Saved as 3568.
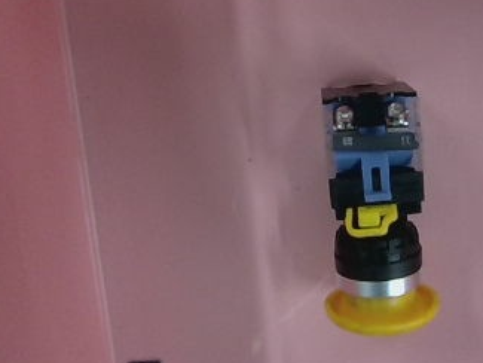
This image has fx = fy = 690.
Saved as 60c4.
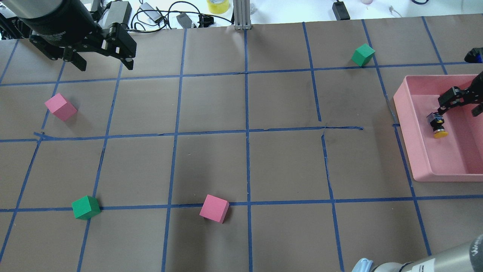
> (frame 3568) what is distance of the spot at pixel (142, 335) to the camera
27.0 centimeters
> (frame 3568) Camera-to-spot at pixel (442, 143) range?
24.0 centimeters
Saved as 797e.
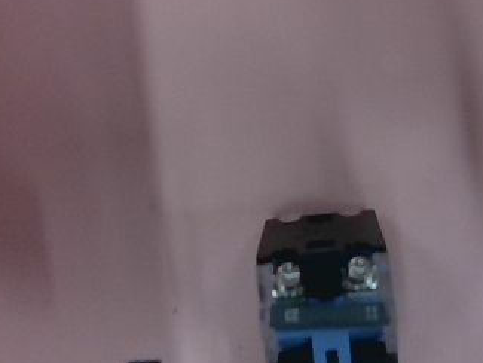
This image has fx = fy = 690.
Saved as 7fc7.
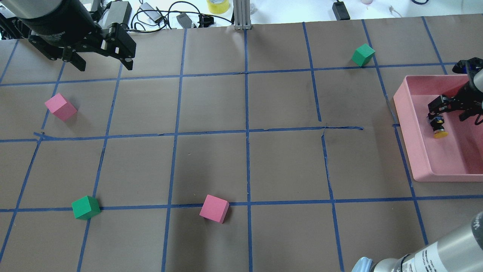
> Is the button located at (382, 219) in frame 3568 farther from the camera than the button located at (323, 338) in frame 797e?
yes
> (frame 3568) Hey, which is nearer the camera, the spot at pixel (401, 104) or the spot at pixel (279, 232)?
the spot at pixel (401, 104)
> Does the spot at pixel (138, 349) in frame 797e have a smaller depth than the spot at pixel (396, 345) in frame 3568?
yes
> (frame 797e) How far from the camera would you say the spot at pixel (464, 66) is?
17.3 centimeters
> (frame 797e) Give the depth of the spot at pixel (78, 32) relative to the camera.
18.0 centimeters
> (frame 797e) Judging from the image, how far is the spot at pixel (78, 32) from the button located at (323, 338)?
9.8 centimeters
